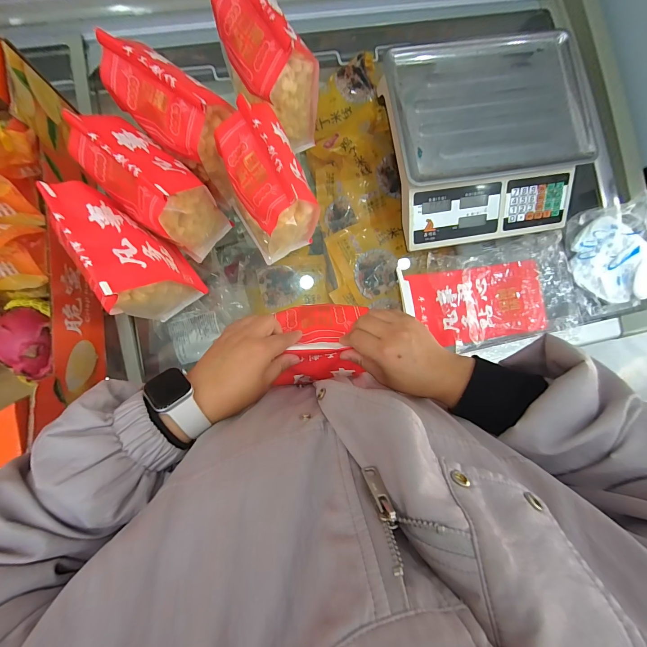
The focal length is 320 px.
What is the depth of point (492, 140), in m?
0.522
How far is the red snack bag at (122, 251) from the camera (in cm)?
45.3
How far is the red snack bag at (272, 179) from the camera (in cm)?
47.8
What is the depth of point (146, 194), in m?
0.407
